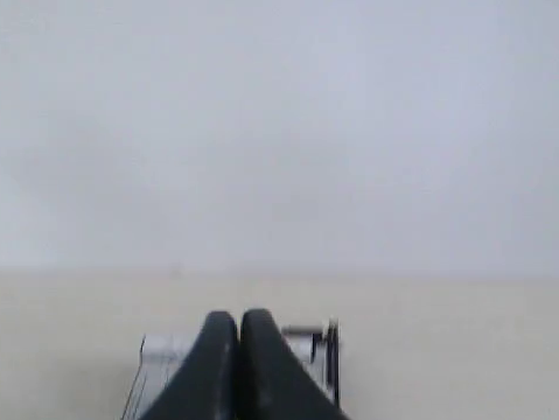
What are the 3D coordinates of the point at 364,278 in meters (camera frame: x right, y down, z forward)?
(0.097, 0.078, 0.671)

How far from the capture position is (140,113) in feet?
1.883

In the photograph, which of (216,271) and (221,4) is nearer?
(221,4)

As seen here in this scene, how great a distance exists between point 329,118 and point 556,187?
8.96 inches

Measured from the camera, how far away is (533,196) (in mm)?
585

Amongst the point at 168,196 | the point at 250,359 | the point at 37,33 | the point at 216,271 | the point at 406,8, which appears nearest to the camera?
the point at 250,359

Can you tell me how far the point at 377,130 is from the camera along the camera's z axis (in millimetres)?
559

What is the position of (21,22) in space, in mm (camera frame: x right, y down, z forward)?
(-244, -177, 530)

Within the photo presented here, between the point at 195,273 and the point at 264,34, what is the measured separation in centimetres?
30.5

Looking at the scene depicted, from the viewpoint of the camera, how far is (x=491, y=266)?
63.7cm

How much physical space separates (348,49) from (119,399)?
394 mm

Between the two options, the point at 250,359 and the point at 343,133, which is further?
the point at 343,133

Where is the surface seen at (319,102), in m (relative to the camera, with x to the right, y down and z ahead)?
(0.038, -0.103, 0.548)

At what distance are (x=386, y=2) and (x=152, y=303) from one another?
41.0 centimetres

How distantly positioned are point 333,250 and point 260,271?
9.1 cm

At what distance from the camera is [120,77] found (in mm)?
553

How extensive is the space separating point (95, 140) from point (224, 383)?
0.552 m

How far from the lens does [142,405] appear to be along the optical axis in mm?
499

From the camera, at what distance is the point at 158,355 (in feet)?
1.782

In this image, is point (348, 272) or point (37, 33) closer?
point (37, 33)

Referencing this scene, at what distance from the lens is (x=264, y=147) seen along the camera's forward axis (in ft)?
1.911

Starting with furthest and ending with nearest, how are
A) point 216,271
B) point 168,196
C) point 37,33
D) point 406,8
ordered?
point 216,271, point 168,196, point 37,33, point 406,8

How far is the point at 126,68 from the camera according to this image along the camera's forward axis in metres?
0.547
